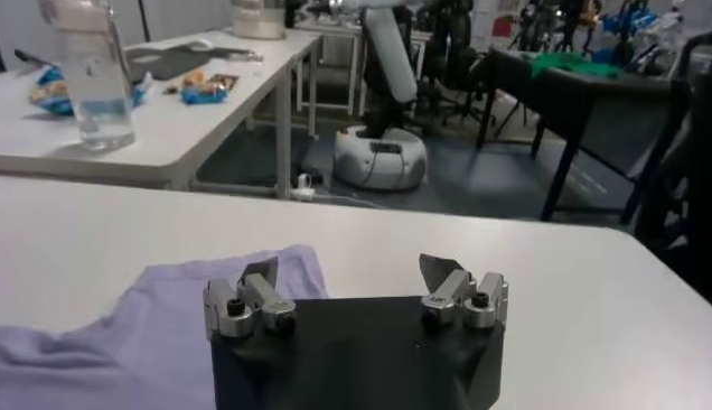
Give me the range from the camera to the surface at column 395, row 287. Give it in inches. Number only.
13.1
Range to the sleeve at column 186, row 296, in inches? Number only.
11.9
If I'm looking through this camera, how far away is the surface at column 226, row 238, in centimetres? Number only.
37.5
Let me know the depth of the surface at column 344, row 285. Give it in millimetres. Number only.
330
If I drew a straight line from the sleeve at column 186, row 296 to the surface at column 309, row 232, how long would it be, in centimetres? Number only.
13.7
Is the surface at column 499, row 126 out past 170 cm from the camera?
Yes
